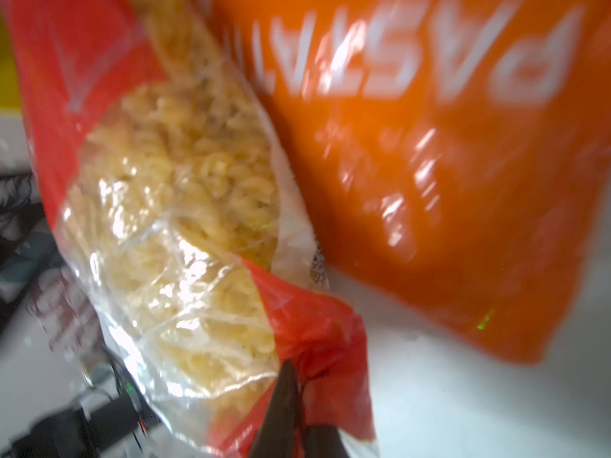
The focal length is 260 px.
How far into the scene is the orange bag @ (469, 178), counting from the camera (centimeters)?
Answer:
7 cm
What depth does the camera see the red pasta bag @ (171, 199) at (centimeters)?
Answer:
8 cm
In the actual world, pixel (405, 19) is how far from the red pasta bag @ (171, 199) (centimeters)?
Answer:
8 cm
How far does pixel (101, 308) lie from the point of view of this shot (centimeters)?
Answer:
11 cm
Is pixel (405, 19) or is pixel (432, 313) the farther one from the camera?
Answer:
pixel (432, 313)
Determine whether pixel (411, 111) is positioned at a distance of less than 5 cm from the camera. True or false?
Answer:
false
